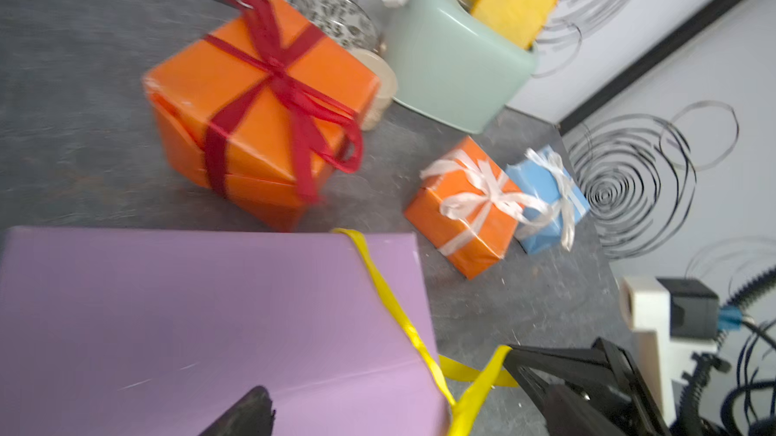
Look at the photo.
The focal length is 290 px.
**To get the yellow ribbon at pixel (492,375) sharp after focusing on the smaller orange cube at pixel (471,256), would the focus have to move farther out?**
no

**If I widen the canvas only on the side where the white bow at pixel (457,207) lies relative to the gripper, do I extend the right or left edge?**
right

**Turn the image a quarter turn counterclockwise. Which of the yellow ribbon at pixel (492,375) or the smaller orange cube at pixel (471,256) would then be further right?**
the yellow ribbon

